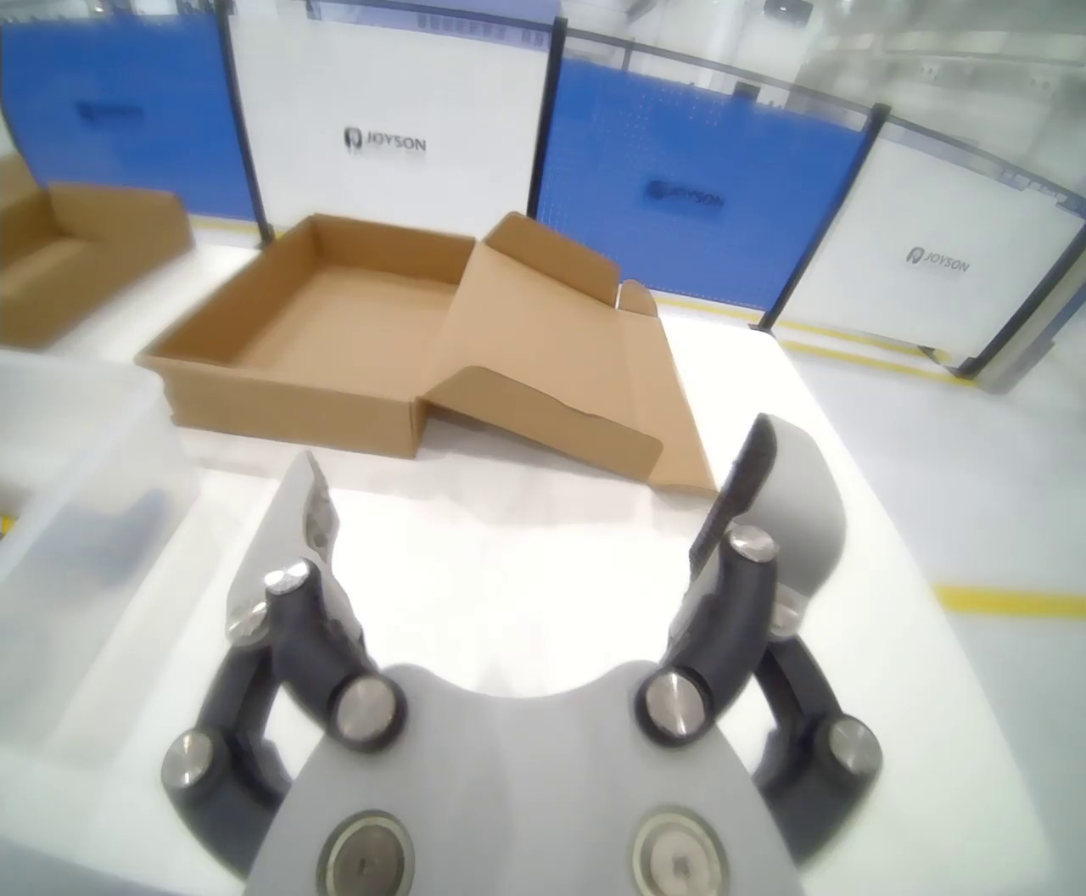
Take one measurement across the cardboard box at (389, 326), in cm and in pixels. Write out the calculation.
True span ≈ 49.0 cm
Edges: (204, 304), (671, 361)
Span in the image = √((671 - 204)² + (361 - 304)²) = 470 px
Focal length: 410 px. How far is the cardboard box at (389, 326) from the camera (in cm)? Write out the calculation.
Depth = focal length · true span / span in the image = 410 · 49.0 / 470 = 42.7 cm
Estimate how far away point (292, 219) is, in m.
2.28
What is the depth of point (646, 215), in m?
2.11
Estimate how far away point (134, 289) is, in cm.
46.1
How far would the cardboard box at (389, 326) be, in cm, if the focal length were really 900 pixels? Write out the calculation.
Depth = focal length · true span / span in the image = 900 · 49.0 / 470 = 93.8 cm
